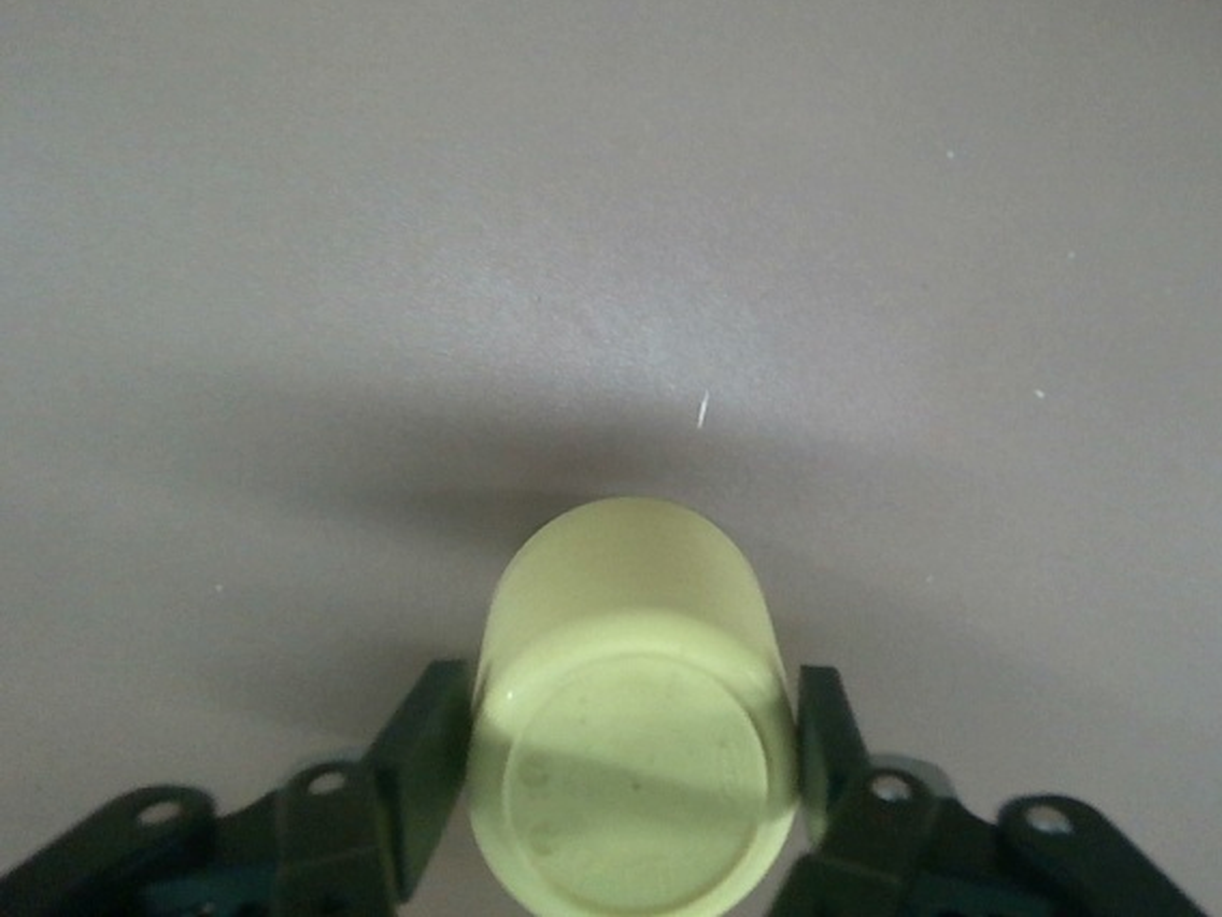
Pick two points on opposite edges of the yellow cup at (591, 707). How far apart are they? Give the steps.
Physical size ~ 5.2 cm
Edges: (476, 707), (788, 707)
Size in the image = 788 - 476 = 312 px
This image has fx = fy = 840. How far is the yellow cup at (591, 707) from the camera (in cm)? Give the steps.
Depth = focal length * physical size / size in the image = 840 * 5.2 / 312 = 14.0 cm
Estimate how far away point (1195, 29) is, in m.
0.236
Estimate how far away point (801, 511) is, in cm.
22.4
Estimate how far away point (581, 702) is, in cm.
13.4
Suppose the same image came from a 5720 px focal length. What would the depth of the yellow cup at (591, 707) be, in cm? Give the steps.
Depth = focal length * physical size / size in the image = 5720 * 5.2 / 312 = 95.3 cm
